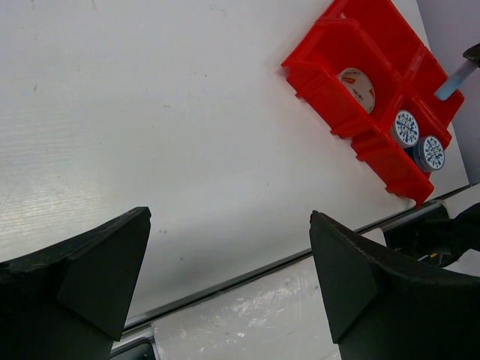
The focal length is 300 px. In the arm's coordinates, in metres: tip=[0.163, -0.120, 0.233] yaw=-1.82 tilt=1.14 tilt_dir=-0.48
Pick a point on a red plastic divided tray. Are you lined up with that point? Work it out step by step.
Red plastic divided tray: pixel (365, 35)
Going straight down, the gripper lands at: (148, 230)
Error right in the image ≈ 0.293 m
Error up in the image ≈ 0.309 m
Image right, in the arm's axes = (cos(yaw), sin(yaw)) = (cos(-1.82), sin(-1.82)) = (-0.247, -0.969)
Image up, in the arm's axes = (-sin(yaw), cos(yaw)) = (0.969, -0.247)
Move = error right × image right + error up × image up = 0.293 × (-0.247, -0.969) + 0.309 × (0.969, -0.247) = (0.227, -0.360) m
Goal = tip + move = (0.163, -0.120) + (0.227, -0.360) = (0.390, -0.480) m
Distance to move = √(0.227² + (-0.360)²) = 0.426 m
Lined up (within 0.02 m)? 0.426 ≥ 0.02, so no
